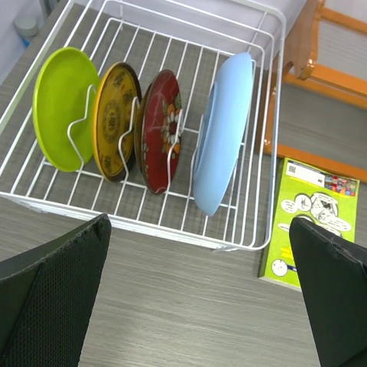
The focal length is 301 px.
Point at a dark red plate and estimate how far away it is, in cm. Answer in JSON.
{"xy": [159, 130], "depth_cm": 35.6}
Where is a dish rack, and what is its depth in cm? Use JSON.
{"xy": [186, 84], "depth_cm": 52.0}
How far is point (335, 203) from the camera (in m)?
0.47
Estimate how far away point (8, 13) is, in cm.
45.7
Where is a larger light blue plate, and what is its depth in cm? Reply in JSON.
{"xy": [224, 130], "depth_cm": 28.8}
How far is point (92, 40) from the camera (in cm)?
51.0
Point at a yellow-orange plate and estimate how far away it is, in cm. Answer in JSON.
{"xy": [113, 123], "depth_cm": 36.7}
